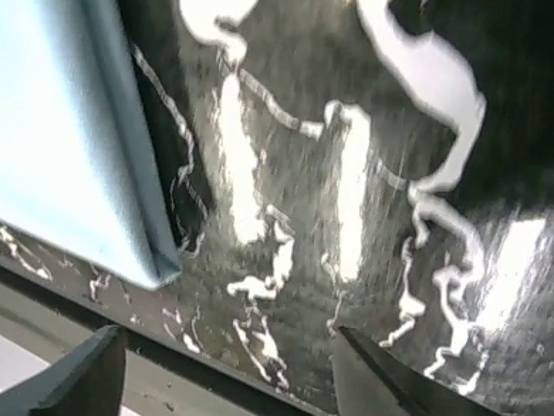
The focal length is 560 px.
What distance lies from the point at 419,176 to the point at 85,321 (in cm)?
26.0

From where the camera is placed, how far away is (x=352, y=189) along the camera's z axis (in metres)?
0.135

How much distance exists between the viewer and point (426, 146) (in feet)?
0.383

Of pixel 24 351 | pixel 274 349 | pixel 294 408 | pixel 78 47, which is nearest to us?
pixel 78 47

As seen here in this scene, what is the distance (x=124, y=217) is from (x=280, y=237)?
0.160 ft

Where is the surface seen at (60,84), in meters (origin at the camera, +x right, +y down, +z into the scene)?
(-0.055, -0.031, 0.141)

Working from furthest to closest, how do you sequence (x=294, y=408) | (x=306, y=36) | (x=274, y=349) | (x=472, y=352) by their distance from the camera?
(x=294, y=408) → (x=274, y=349) → (x=472, y=352) → (x=306, y=36)

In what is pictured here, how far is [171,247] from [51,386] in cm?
9.9

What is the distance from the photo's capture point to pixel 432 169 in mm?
120

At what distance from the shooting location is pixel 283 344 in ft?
0.692

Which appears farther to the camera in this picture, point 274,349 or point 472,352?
point 274,349

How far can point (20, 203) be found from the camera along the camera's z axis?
20.3 centimetres

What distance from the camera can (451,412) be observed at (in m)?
0.087

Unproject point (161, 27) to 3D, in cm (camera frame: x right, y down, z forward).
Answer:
(-2.7, -4.1, 12.9)

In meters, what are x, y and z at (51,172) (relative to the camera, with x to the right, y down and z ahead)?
(-0.072, -0.011, 0.174)

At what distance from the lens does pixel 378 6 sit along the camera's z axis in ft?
0.333

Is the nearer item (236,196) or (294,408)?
(236,196)

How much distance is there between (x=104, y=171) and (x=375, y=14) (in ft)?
0.293

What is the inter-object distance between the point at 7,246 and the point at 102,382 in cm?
20.8

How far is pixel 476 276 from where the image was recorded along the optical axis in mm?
135

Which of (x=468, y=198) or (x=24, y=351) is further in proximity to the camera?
(x=24, y=351)

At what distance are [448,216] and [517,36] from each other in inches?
1.73

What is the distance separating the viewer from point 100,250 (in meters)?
0.190
